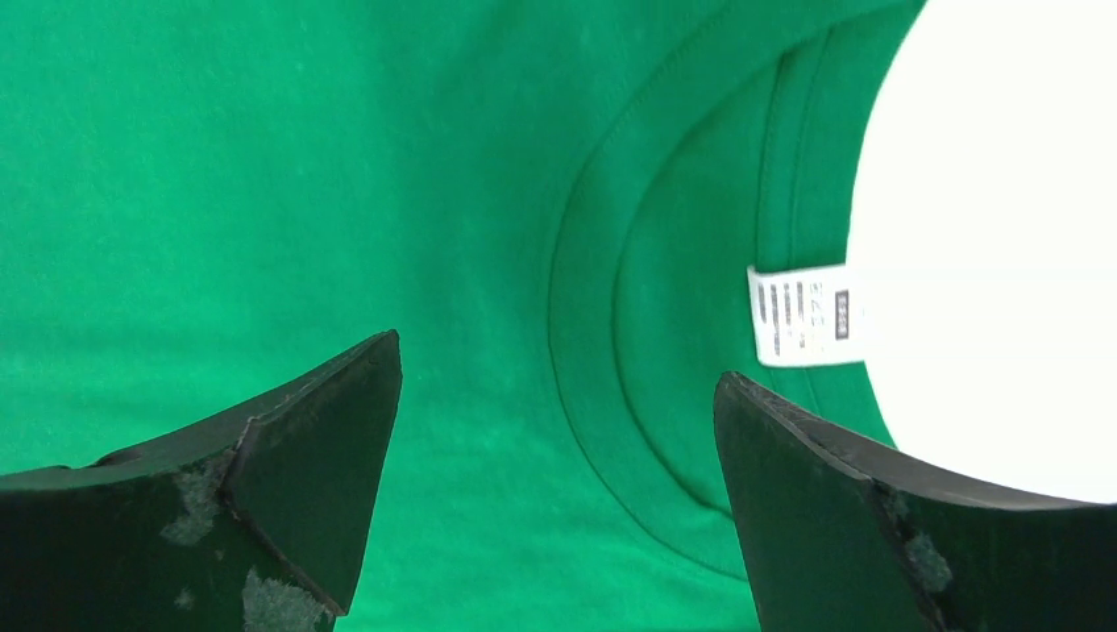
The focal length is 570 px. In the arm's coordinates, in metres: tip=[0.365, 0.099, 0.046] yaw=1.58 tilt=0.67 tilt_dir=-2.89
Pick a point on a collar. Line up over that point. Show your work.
Collar: pixel (584, 290)
Spot straight below the gripper: (571, 347)
Error right in the image: about 0.004 m
Error up in the image: about 0.018 m
Image right, in the arm's axes = (cos(yaw), sin(yaw)) = (cos(1.58), sin(1.58)) = (-0.009, 1.000)
Image up, in the arm's axes = (-sin(yaw), cos(yaw)) = (-1.000, -0.009)
Move = error right * image right + error up * image up = 0.004 * (-0.009, 1.000) + 0.018 * (-1.000, -0.009) = (-0.018, 0.004) m
New position = tip + move = (0.365, 0.099) + (-0.018, 0.004) = (0.347, 0.103) m
Distance to move = sqrt((-0.018)^2 + 0.004^2) = 0.018 m
Lined up before the move (within 0.02 m)? 0.018 < 0.02, so yes
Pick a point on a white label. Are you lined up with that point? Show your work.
White label: pixel (804, 316)
Spot straight below the gripper: (571, 347)
Error right in the image: about 0.069 m
Error up in the image: about 0.012 m
Image right, in the arm's axes = (cos(yaw), sin(yaw)) = (cos(1.58), sin(1.58)) = (-0.009, 1.000)
Image up, in the arm's axes = (-sin(yaw), cos(yaw)) = (-1.000, -0.009)
Move = error right * image right + error up * image up = 0.069 * (-0.009, 1.000) + 0.012 * (-1.000, -0.009) = (-0.013, 0.069) m
New position = tip + move = (0.365, 0.099) + (-0.013, 0.069) = (0.352, 0.168) m
Distance to move = sqrt((-0.013)^2 + 0.069^2) = 0.070 m
Lined up (within 0.02 m)? 0.070 >= 0.02, so no
